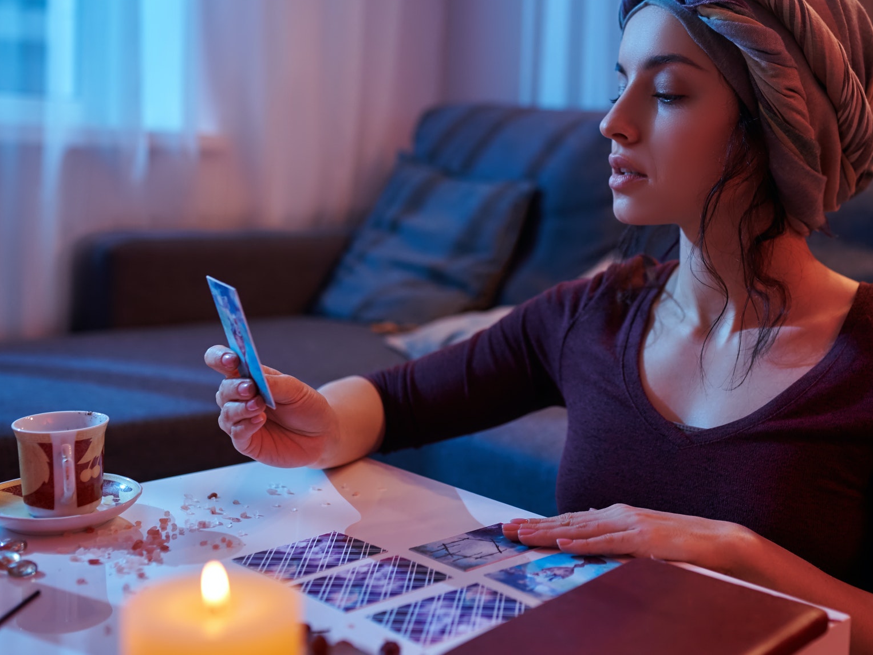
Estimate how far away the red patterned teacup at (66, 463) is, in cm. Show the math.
Endpoints: (60, 411), (60, 515)
Physical size ≈ 8.8 cm
Size in the image = 515 - 411 = 104 px
Focal length ≈ 990 px
Distance = focal length · physical size / size in the image = 990 · 8.8 / 104 = 83.8 cm
